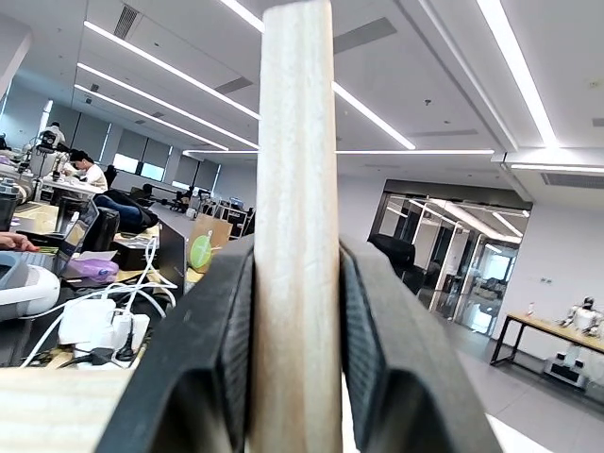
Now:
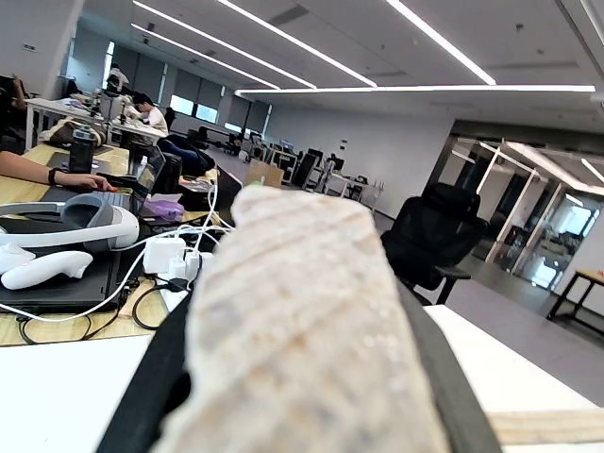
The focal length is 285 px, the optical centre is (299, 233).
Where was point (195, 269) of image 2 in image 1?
[125, 335]
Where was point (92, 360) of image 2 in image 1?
out of view
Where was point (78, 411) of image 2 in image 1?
out of view
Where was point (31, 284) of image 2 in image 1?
out of view
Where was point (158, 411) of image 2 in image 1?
on the gripper
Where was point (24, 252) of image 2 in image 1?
out of view
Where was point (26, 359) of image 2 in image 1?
out of view
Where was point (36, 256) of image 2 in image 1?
out of view
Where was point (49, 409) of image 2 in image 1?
out of view
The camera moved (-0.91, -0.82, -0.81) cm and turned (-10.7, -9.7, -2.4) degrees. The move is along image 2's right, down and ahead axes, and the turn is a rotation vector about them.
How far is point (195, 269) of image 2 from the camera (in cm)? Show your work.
Same point in image 1: (125, 335)
Lens distortion: small
Without the rotation = (125, 335) rotated by (10.7, 9.7, 2.4) degrees = (189, 267)
Disparity in x = 189 - 195 = -6 px, too small to triangulate
Depth by eye: about 63.5 cm
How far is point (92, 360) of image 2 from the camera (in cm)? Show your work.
Same point in image 1: out of view, so can't triangulate
Depth by eye: about 42.6 cm
